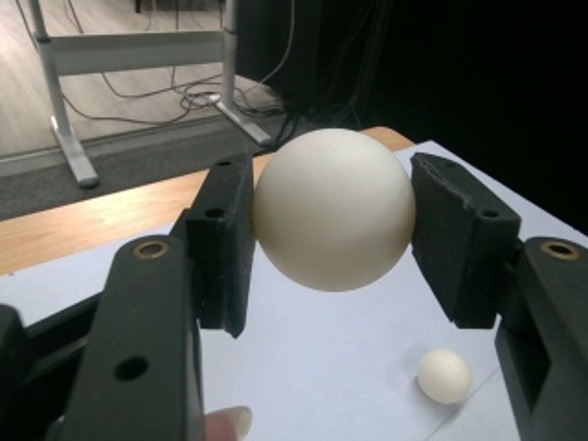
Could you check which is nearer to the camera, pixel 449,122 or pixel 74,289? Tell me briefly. Pixel 74,289.
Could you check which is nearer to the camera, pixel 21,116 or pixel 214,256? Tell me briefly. Pixel 214,256.
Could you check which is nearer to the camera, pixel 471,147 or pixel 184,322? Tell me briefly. Pixel 184,322.
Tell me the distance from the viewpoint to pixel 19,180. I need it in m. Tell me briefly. Close to 1.48m.
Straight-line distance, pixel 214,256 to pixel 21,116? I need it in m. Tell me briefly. 2.18m or so.
